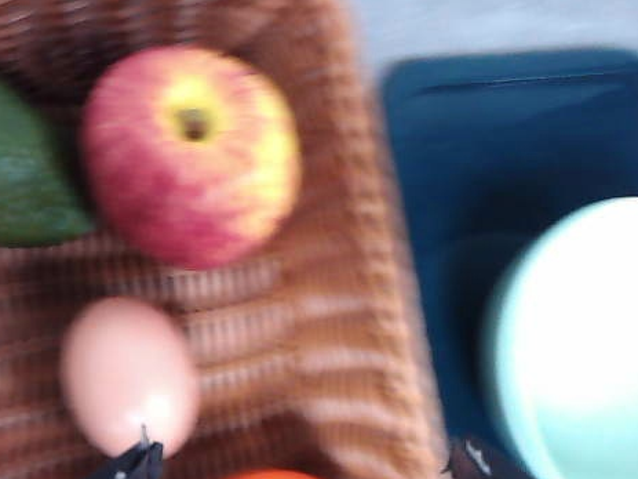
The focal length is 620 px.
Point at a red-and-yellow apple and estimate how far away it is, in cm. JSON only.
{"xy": [189, 140], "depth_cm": 19.2}
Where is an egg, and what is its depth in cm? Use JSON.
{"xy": [127, 374], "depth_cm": 21.2}
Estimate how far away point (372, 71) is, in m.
0.292
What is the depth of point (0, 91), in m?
0.199
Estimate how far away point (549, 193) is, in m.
0.310
